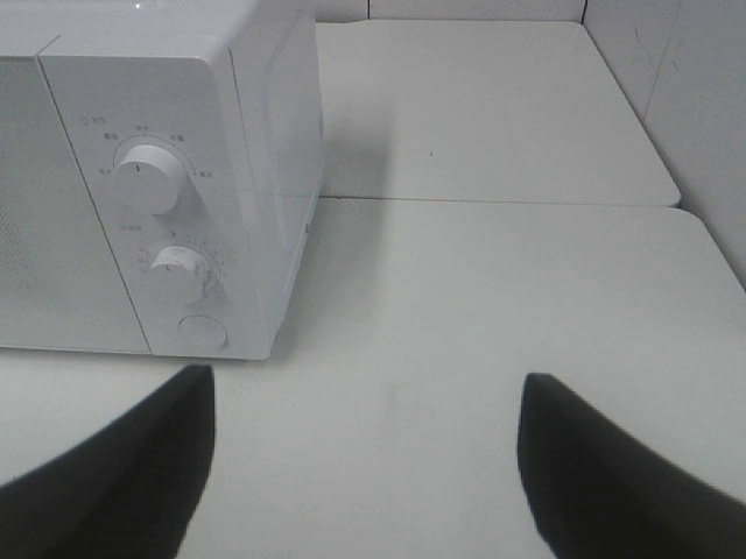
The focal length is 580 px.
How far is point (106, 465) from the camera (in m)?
0.082
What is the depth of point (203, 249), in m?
0.380
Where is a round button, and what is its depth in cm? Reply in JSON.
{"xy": [201, 331], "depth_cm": 43.2}
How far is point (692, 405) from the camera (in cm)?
41.7
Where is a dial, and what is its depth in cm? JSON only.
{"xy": [182, 273], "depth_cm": 37.3}
